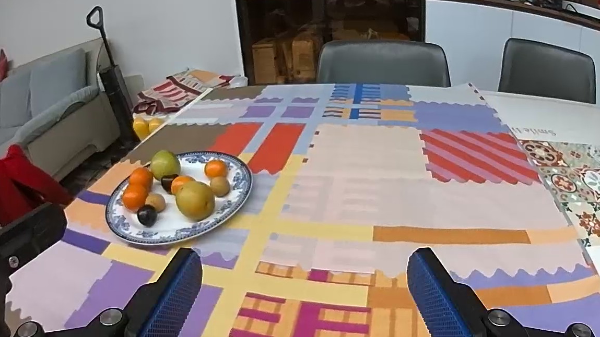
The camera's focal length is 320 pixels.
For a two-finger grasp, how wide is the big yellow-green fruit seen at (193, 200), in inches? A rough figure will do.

2 inches

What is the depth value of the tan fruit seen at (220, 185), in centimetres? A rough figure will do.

42 centimetres

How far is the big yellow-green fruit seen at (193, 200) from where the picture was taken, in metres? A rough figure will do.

0.36 metres

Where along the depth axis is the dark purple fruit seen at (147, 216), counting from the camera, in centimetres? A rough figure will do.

37 centimetres

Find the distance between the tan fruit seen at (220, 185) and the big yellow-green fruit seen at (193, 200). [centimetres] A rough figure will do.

6 centimetres

